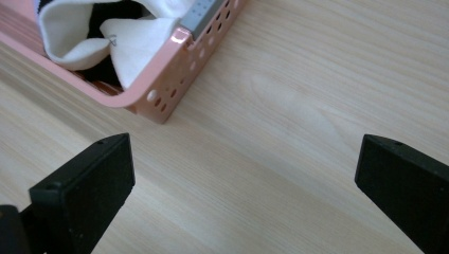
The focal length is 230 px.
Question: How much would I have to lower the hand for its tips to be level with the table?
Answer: The drop is 9.3 cm.

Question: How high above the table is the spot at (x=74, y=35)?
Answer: It's 3.6 cm up.

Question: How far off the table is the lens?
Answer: It's 20.4 cm up.

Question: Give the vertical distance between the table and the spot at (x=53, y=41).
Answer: It's 4.4 cm up.

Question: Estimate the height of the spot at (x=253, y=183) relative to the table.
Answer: It's 0.0 cm up.

